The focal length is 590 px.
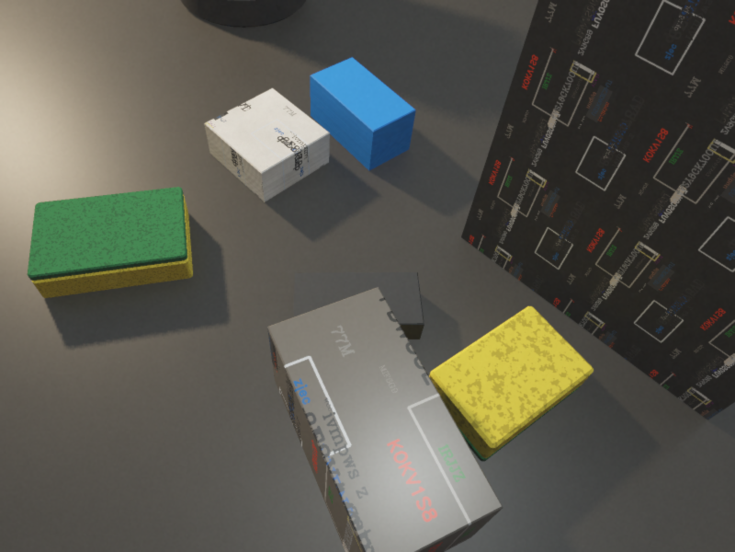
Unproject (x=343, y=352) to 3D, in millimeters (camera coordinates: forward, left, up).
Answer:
(322, 13, -42)

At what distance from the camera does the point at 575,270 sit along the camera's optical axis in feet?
1.309

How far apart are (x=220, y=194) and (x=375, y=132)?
0.440 ft

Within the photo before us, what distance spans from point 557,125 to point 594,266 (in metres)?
0.099

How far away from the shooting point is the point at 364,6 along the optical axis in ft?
2.113

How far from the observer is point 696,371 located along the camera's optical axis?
375 millimetres

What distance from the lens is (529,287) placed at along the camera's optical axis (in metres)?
0.443

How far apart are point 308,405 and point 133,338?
0.160m

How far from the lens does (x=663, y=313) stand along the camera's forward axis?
36.6 cm

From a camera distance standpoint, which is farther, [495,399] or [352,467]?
[495,399]

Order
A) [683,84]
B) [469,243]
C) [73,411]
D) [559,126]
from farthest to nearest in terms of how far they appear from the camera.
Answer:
[469,243] → [73,411] → [559,126] → [683,84]

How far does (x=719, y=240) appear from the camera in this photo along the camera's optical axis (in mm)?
311

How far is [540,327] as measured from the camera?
392 millimetres

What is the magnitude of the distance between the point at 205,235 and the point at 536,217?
9.63 inches

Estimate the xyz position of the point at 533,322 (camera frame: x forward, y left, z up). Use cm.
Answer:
(39.4, -11.1, -3.1)

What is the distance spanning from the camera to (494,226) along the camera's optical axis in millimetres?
431

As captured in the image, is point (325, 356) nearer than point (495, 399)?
Yes

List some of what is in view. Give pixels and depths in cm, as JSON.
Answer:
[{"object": "box", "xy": [361, 112], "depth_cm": 47.7}, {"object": "sponge", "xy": [508, 381], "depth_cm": 36.8}]
